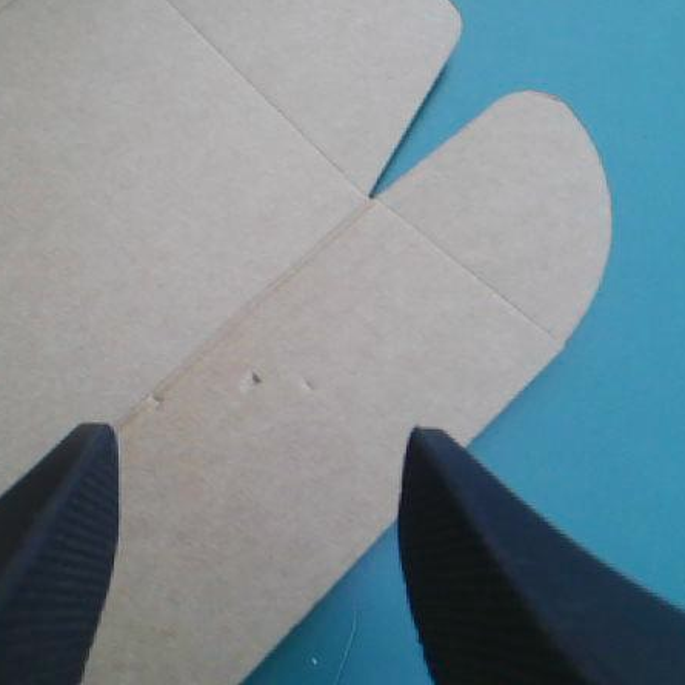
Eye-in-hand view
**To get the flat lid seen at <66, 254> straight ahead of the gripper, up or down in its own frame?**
down

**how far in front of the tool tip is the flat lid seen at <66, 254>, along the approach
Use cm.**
roughly 19.5 centimetres

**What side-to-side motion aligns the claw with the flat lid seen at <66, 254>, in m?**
left 0.078 metres

